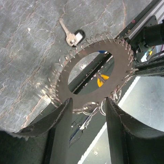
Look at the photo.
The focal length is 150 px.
[request] Guess how far pixel (127, 124) is from the lens. A rough figure will do.
[reply] 8 cm.
[request] Are the camera and the black tag seen at (80, 35) more than 20 cm apart?
[reply] Yes.
[request] Can you tell how far pixel (94, 141) is from the camera? A rough figure will do.
[reply] 35 cm.
[request] Need the farther of pixel (22, 34) and pixel (123, 137) from the camera.
[reply] Pixel (22, 34).
[request] Tell me the distance between the camera and pixel (8, 95). A rough figure will do.
[reply] 24 cm.
[request] distance camera pixel (0, 36)
A rough figure will do.
[reply] 23 cm.
